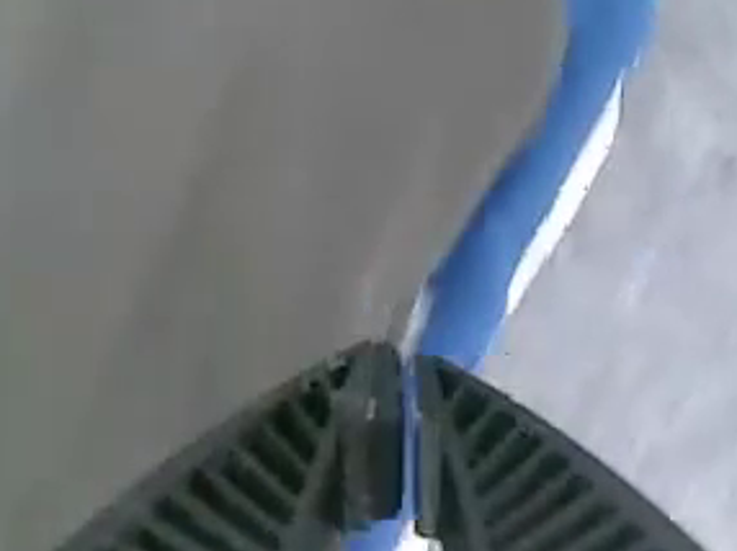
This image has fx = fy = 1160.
Operator: What distance is point x=176, y=379 from the camera at?
Robot: It's roughly 8.3 inches from the lens.
Operator: What's the straight distance from point x=176, y=379 over to point x=6, y=348?
Robot: roughly 1.1 inches
Operator: camera to point x=266, y=441 distance pls
Robot: 4.7 inches from the camera.
Operator: What's the camera depth reading for point x=6, y=348?
Robot: It's 8.1 inches away.
